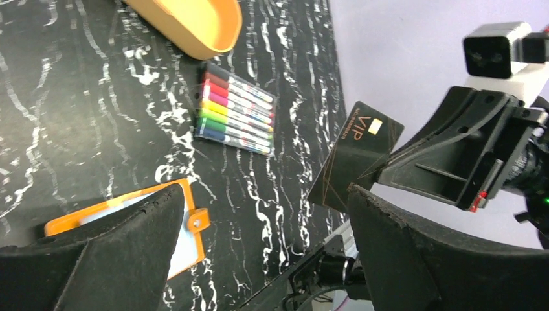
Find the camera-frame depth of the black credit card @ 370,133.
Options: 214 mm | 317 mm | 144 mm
214 mm
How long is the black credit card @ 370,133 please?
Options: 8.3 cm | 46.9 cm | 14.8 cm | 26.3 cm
8.3 cm
